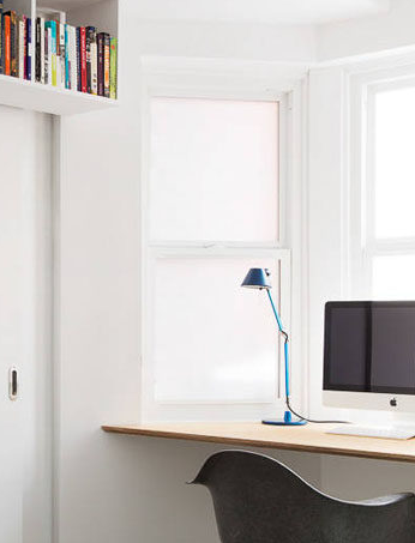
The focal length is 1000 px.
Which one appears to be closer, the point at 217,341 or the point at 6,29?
the point at 6,29

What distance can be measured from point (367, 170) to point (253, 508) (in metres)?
1.73

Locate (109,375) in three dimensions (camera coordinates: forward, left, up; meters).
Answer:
(3.97, 0.39, -0.42)

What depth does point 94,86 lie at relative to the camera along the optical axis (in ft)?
12.2

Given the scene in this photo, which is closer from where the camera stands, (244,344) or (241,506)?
(241,506)

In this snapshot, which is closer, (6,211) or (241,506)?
(241,506)

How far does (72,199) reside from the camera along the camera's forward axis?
3.95m

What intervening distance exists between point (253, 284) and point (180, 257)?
440 mm

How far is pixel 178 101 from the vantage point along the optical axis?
4.32 metres

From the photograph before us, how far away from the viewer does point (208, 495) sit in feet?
13.4

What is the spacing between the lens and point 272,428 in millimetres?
3849

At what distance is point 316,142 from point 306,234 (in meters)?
0.38

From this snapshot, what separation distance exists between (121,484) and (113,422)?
0.26 metres

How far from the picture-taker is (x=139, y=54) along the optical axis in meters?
4.16

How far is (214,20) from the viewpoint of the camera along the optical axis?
4214 millimetres

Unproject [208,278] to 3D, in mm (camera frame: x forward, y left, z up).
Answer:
(4267, -2, -33)

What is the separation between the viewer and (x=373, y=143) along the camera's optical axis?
13.9 feet

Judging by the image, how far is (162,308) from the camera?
166 inches

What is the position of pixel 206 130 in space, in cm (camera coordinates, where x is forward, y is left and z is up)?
(432, 0, 59)

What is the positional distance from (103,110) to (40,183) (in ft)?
1.27

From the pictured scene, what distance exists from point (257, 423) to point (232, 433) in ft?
1.27
